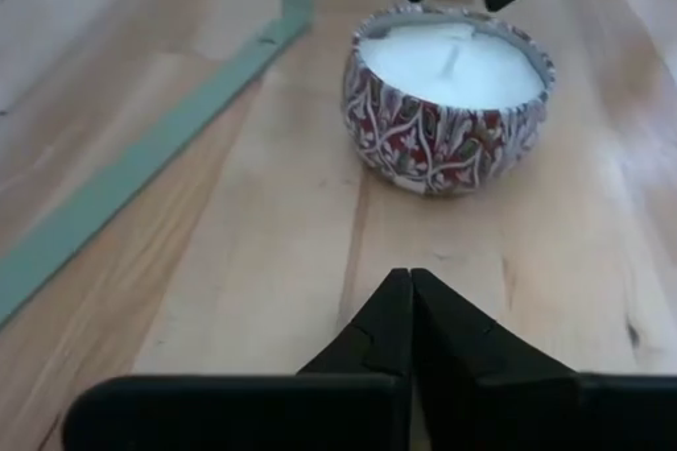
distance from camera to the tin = 5 inches
